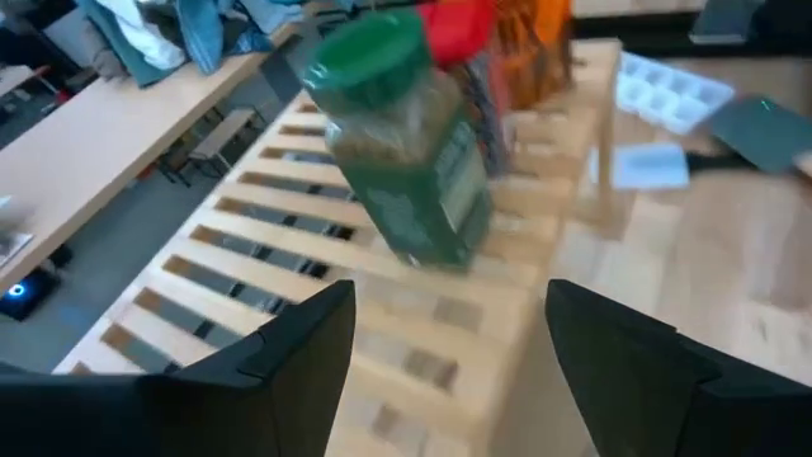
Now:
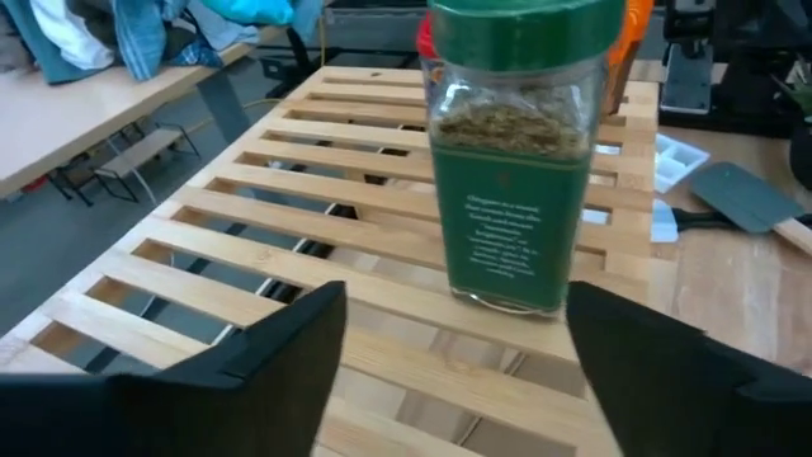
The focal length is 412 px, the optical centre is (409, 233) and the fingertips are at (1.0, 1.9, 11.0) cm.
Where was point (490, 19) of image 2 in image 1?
[338, 87]
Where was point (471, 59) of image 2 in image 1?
[335, 110]
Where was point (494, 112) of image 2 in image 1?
[356, 140]
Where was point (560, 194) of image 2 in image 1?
[416, 188]
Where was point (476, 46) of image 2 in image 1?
[334, 103]
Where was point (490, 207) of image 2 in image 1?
[383, 198]
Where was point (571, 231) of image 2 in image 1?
[439, 211]
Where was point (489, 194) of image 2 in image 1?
[379, 190]
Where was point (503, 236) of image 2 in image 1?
[399, 216]
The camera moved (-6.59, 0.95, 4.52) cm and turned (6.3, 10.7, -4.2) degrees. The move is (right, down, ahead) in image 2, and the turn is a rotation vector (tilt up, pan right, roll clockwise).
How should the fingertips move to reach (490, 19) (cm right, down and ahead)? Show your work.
Match in image 1: (338, 87)
Lens distortion: small
Without the rotation = (338, 87) rotated by (-6.3, -10.7, 4.2) degrees = (269, 123)
Disparity in x = 269 − 490 = -221 px
Pixels from centre = 269 − 409 = -140 px
Depth = (focal length × move right − pixels from centre × move ahead) ÷ disparity = (412 × (-6.59) − (-140) × 4.52) ÷ (-221) = (-2715.08 − (-632.8)) ÷ (-221) = -2082.28 ÷ (-221) = 9.4 cm
Right of the camera = (x − centre x) × depth ÷ focal length = (490 − 409) × 9.4 ÷ 412 = 1.8 cm
Down from the camera = (y − centre y) × depth ÷ focal length = (19 − 233) × 9.4 ÷ 412 = -4.9 cm
From the fingertips = (right, down, depth) − fingertips = (1.8, -4.9, 9.4) − (1.0, 1.9, 11.0) = (0.8, -6.8, -1.6) cm
Between the fingers? no
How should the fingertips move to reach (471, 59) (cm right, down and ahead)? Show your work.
Match in image 1: (335, 110)
Lens distortion: small
Without the rotation = (335, 110) rotated by (-6.3, -10.7, 4.2) degrees = (263, 145)
Disparity in x = 263 − 471 = -208 px
Pixels from centre = 263 − 409 = -146 px
Depth = (focal length × move right − pixels from centre × move ahead) ÷ disparity = (412 × (-6.59) − (-146) × 4.52) ÷ (-208) = (-2715.08 − (-659.92)) ÷ (-208) = -2055.16 ÷ (-208) = 9.9 cm
Right of the camera = (x − centre x) × depth ÷ focal length = (471 − 409) × 9.9 ÷ 412 = 1.5 cm
Down from the camera = (y − centre y) × depth ÷ focal length = (59 − 233) × 9.9 ÷ 412 = -4.2 cm
From the fingertips = (right, down, depth) − fingertips = (1.5, -4.2, 9.9) − (1.0, 1.9, 11.0) = (0.5, -6.1, -1.1) cm
Between the fingers? no
